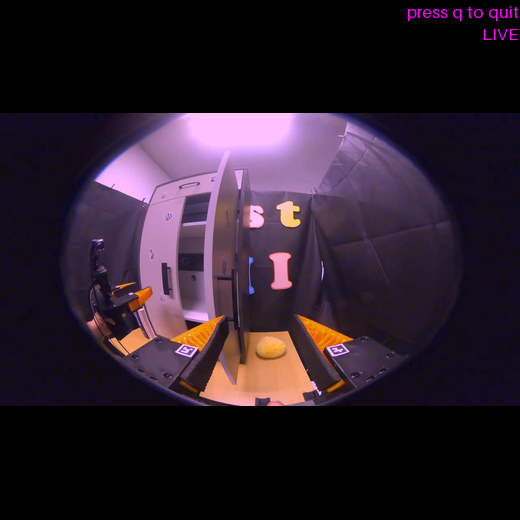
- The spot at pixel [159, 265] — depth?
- 14.4 inches.
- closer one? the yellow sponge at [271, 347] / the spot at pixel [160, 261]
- The spot at pixel [160, 261].
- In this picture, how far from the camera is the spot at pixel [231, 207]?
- 12.9 inches.
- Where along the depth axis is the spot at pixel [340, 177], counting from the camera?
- 17.3 inches.
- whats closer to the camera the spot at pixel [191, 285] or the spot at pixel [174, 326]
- The spot at pixel [174, 326].
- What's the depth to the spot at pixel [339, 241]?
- 24.5 inches.
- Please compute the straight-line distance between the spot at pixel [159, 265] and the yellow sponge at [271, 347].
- 27.2 inches.
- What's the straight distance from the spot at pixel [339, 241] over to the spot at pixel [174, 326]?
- 36.4 inches.
